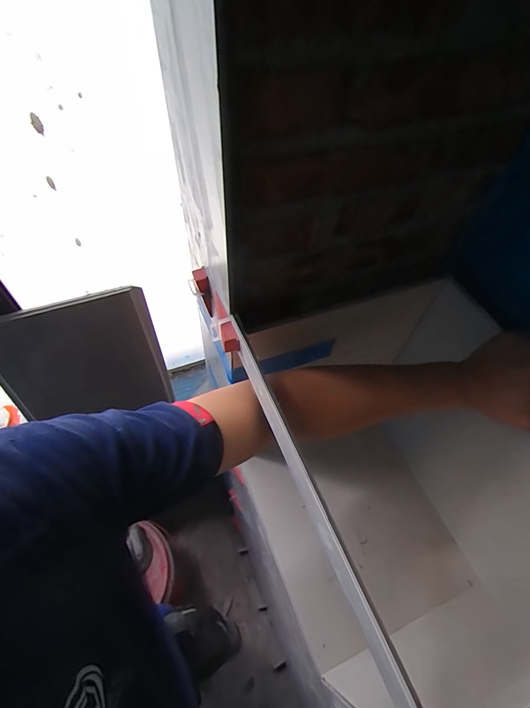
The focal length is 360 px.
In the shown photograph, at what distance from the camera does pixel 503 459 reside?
59.0 cm

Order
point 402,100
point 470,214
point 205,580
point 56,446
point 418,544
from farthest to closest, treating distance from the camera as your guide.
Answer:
point 205,580 > point 418,544 > point 470,214 > point 402,100 > point 56,446

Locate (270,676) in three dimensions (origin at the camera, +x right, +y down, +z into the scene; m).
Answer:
(0.018, 1.026, 1.147)

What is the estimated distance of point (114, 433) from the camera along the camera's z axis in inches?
10.33

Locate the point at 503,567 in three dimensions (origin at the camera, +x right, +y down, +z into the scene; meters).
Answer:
(0.375, 0.335, 0.564)

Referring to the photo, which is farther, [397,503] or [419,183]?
[397,503]

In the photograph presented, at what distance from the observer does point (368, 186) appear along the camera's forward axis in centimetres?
36.7

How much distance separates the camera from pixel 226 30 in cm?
19.7

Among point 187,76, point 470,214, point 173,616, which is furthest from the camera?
point 173,616

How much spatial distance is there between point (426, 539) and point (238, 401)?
0.476m

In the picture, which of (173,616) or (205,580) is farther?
(205,580)

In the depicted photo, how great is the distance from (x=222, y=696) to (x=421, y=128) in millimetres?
1517

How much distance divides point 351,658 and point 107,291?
739 millimetres

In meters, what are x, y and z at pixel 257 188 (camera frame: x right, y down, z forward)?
(-0.007, -0.141, 0.308)

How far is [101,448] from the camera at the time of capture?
248 millimetres

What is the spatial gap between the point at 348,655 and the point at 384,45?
723mm

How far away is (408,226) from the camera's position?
43.7 centimetres

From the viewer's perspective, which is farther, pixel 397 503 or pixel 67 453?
pixel 397 503

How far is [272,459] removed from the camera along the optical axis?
27.11 inches

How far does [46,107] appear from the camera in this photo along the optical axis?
1.444 feet

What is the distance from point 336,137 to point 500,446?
0.548 meters

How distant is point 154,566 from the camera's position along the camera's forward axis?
3.337ft

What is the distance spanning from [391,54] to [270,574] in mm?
1444
